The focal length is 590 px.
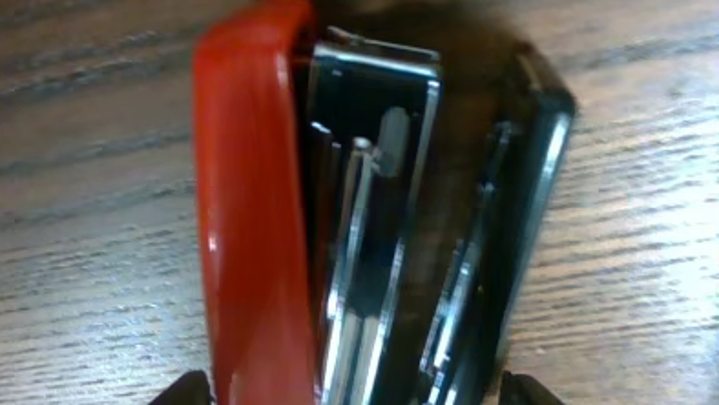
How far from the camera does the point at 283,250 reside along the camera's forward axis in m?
0.070

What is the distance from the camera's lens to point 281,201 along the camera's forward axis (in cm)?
6.7

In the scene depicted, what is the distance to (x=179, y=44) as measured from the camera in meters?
0.078

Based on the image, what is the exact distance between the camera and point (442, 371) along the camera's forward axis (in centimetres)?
8.5

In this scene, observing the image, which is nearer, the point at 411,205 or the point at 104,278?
the point at 411,205

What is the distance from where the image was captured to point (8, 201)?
9.5 centimetres

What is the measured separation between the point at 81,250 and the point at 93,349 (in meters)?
0.022

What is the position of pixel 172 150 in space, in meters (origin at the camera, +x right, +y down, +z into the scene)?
(-0.027, -0.008, 0.086)

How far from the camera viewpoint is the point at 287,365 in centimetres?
7.7

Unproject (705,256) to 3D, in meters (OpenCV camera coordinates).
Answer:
(0.050, 0.008, 0.085)

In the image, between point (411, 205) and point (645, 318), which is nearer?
point (411, 205)

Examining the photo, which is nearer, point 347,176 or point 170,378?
point 347,176

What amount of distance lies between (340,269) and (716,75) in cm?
5.2

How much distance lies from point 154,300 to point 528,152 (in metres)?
0.068

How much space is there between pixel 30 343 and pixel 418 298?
0.073 m

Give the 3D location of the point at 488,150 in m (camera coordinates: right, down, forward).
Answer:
(0.016, -0.006, 0.073)

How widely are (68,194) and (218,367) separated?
0.124 feet

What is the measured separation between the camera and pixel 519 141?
0.216 ft

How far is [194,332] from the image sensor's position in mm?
104

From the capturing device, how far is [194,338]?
0.342ft

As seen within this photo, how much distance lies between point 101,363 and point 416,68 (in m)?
0.084
